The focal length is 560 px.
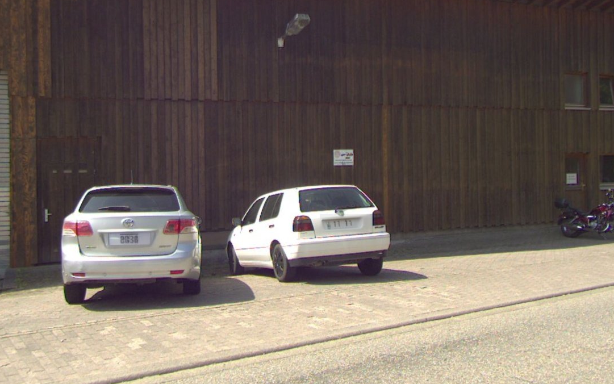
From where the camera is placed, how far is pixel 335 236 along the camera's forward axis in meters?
8.15

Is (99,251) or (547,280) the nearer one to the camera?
(99,251)

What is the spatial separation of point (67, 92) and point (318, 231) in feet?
21.9

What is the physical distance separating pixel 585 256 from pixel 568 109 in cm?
900

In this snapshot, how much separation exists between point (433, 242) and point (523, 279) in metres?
6.38

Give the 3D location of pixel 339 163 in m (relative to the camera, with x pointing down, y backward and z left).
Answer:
(-0.70, -14.68, -0.80)

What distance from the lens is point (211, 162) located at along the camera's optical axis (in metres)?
13.0

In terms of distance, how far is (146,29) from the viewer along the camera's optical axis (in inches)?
473

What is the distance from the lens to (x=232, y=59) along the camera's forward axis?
1311 centimetres

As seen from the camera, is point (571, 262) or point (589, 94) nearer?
point (571, 262)

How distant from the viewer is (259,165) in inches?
535

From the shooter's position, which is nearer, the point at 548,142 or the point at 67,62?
the point at 67,62

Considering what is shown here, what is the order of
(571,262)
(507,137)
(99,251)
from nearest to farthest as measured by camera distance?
(99,251) → (571,262) → (507,137)

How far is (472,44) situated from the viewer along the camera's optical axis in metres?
16.6

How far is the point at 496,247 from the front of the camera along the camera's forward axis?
525 inches

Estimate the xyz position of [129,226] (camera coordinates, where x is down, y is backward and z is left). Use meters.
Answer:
(0.39, -6.29, 2.05)

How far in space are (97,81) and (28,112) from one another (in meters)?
1.61

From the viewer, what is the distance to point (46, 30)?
11.0 meters

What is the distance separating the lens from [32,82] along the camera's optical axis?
10.9 meters

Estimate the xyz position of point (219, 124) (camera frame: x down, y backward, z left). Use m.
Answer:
(-1.54, -13.05, 2.09)

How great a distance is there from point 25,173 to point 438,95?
1093cm

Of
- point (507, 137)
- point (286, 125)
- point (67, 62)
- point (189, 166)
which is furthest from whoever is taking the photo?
point (507, 137)

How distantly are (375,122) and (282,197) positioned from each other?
284 inches
